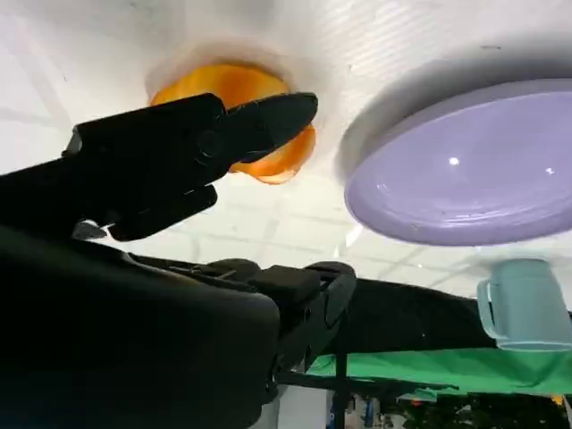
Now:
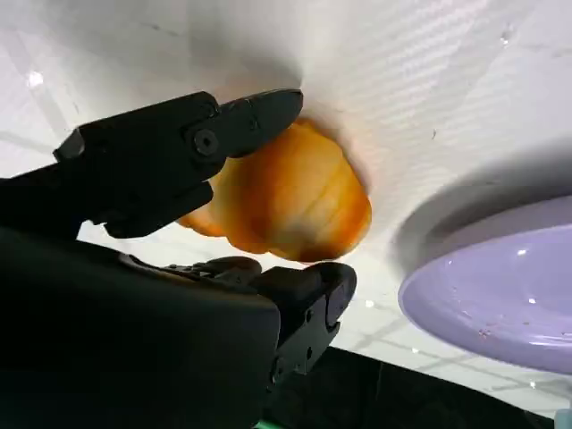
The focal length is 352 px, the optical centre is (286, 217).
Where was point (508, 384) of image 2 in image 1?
[444, 276]
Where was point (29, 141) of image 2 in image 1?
[17, 114]
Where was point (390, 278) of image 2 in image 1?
[339, 193]
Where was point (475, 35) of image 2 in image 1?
out of view
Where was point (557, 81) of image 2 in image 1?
[418, 22]
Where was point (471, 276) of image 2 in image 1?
[396, 178]
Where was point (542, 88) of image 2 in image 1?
[411, 28]
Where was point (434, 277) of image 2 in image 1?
[370, 182]
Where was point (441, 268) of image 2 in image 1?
[374, 174]
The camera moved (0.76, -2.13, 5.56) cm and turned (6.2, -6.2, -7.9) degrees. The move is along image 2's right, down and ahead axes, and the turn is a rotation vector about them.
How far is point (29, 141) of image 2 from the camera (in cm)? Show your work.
In image 1: (17, 114)
Lens distortion: small
Without the rotation = (17, 114) rotated by (-6.2, 6.2, 7.9) degrees = (92, 130)
Parallax in x = 92 − 29 = 63 px
Pixels from centre = 92 − 286 = -194 px
Depth = (focal length × move right − pixels from centre × move ahead) ÷ parallax = (352 × 0.76 − (-194) × 5.56) ÷ 63 = (267.52 − (-1078.64)) ÷ 63 = 1346.16 ÷ 63 = 21.4 cm
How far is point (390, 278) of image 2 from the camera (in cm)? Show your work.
In image 1: (339, 193)
Lens distortion: small
Without the rotation = (339, 193) rotated by (-6.2, 6.2, 7.9) degrees = (379, 241)
Parallax in y = 241 − 278 = -37 px
Pixels from centre = 241 − 217 = 24 px
Depth = (focal length × move down − pixels from centre × move ahead) ÷ parallax = (352 × (-2.13) − 24 × 5.56) ÷ (-37) = (-749.76 − 133.44) ÷ (-37) = -883.2 ÷ (-37) = 23.9 cm
